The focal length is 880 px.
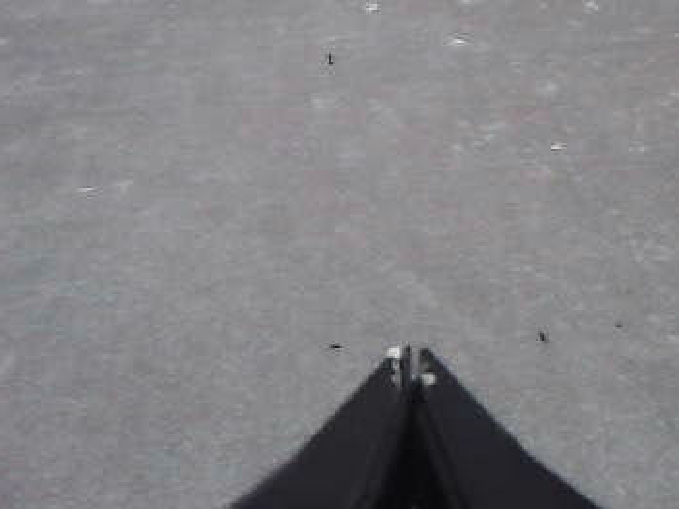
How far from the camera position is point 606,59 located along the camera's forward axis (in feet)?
1.605

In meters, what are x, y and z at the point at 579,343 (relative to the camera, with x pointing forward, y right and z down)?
(0.307, 0.085, 0.032)

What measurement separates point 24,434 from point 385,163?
7.82 inches

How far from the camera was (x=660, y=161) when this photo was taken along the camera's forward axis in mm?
397

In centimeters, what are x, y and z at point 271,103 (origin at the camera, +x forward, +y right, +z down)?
(48.0, -3.7, -8.3)

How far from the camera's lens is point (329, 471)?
9.5cm

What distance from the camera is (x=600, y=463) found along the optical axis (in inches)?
10.45

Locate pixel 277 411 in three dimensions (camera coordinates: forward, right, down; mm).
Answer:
(296, -20, 52)

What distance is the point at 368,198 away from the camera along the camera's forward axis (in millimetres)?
394

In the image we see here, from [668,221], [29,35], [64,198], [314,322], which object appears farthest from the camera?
[29,35]

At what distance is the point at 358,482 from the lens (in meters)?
0.092

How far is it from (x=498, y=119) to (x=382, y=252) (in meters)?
0.126

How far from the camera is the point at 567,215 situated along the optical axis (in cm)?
37.0

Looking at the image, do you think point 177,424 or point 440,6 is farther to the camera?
point 440,6

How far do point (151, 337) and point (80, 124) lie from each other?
0.188m

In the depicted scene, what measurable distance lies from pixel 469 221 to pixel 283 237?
79 mm

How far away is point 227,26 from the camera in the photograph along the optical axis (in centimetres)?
57.5

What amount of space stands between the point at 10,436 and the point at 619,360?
0.203 metres

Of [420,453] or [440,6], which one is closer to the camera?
[420,453]

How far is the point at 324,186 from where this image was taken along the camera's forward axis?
1.333 feet

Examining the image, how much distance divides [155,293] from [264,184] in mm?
83

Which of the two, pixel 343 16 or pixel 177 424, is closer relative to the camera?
pixel 177 424

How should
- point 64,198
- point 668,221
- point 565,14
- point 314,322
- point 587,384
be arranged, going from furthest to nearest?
1. point 565,14
2. point 64,198
3. point 668,221
4. point 314,322
5. point 587,384
